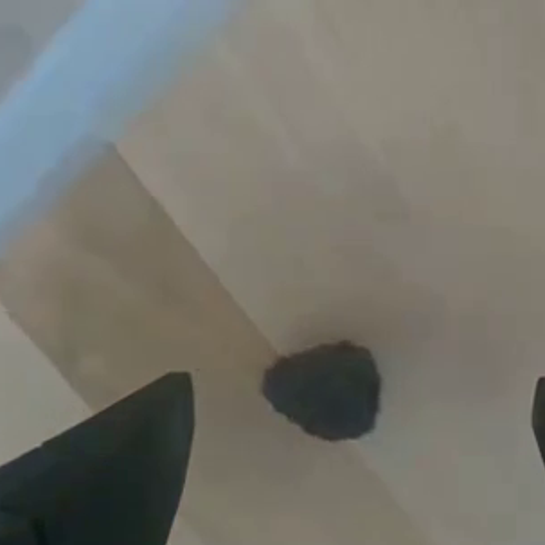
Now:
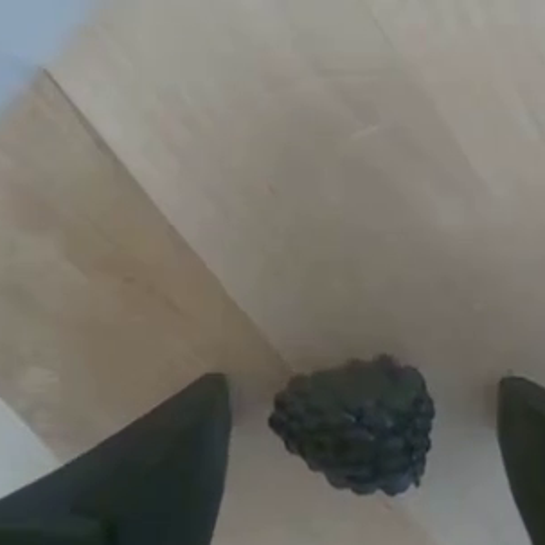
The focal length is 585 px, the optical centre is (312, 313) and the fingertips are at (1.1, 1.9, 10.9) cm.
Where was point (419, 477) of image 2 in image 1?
[372, 427]
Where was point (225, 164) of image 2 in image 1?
[232, 212]
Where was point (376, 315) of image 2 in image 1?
[338, 313]
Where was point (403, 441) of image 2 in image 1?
[362, 402]
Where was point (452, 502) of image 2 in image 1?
[394, 446]
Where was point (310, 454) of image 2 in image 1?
[292, 412]
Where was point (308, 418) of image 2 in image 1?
[290, 387]
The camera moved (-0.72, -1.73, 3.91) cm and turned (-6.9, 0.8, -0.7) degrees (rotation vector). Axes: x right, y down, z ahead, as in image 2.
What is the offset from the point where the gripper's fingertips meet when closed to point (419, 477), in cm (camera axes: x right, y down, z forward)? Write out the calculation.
In image 1: (372, 427)
Lens distortion: small
Corrected for the turn = (372, 427) rotated by (6.9, -0.8, 0.7) degrees = (362, 356)
Disparity in y = 356 - 477 = -121 px
Pixels from centre = 356 - 313 = 43 px
Depth = (focal length * move down - pixels from centre * move ahead) / disparity = (585 * (-1.73) - 43 * 3.91) / (-121) = (-1012.05 - 168.13) / (-121) = -1180.18 / (-121) = 9.8 cm
Right of the camera = (x - centre x) * depth / focal length = (419 - 312) * 9.8 / 585 = 1.8 cm
Down from the camera = (y - centre y) * depth / focal length = (477 - 313) * 9.8 / 585 = 2.7 cm
From the fingertips = (right, down, depth) - fingertips = (1.8, 2.7, 9.8) - (1.1, 1.9, 10.9) = (0.7, 0.8, -1.1) cm
Would the fingertips close on that exact spot? yes
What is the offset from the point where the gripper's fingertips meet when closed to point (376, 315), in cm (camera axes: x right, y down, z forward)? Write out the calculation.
In image 1: (338, 313)
Lens distortion: small
Corrected for the turn = (338, 313) rotated by (6.9, -0.8, 0.7) degrees = (330, 242)
Disparity in y = 242 - 315 = -73 px
Pixels from centre = 242 - 313 = -71 px
Depth = (focal length * move down - pixels from centre * move ahead) / disparity = (585 * (-1.73) - (-71) * 3.91) / (-73) = (-1012.05 - (-277.61)) / (-73) = -734.44 / (-73) = 10.1 cm
Right of the camera = (x - centre x) * depth / focal length = (376 - 312) * 10.1 / 585 = 1.1 cm
Down from the camera = (y - centre y) * depth / focal length = (315 - 313) * 10.1 / 585 = 0.0 cm
From the fingertips = (right, down, depth) - fingertips = (1.1, 0.0, 10.1) - (1.1, 1.9, 10.9) = (0.0, -1.9, -0.8) cm
Would the fingertips close on that exact spot? no
